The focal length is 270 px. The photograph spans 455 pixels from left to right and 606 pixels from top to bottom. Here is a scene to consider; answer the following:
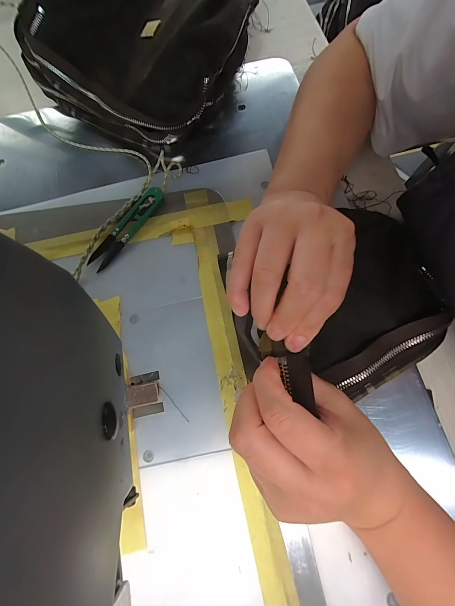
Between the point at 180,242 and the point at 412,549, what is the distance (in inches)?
10.80

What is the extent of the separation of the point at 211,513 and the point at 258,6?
0.566m

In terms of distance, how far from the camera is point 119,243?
27.3 centimetres

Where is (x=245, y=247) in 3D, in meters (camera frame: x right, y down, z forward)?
(0.010, -0.034, 0.160)

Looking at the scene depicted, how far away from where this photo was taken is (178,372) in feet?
0.801

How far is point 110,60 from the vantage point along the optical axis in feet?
0.945

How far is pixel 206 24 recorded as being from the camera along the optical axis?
0.223 metres

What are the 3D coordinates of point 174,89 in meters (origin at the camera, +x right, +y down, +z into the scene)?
(-0.053, -0.211, 0.252)

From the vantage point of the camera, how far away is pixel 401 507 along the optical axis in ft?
0.551

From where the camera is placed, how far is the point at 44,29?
10.85 inches

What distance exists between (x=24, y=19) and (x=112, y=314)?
1.111 ft

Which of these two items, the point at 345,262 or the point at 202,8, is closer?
the point at 345,262

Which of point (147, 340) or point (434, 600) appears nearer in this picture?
point (434, 600)

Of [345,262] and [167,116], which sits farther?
[167,116]

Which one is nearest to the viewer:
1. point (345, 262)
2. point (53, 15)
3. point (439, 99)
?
point (345, 262)

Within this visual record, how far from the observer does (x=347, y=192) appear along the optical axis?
0.961 ft

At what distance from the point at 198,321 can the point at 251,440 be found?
5.28 inches

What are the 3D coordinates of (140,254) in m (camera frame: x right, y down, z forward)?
(-0.090, -0.050, 0.273)

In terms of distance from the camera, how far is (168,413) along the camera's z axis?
237mm

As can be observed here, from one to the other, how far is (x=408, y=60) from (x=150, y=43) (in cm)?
25.8

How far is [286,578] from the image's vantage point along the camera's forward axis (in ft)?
0.677

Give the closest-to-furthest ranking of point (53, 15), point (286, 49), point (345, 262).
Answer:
point (345, 262)
point (53, 15)
point (286, 49)

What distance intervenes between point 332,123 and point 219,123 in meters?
0.140
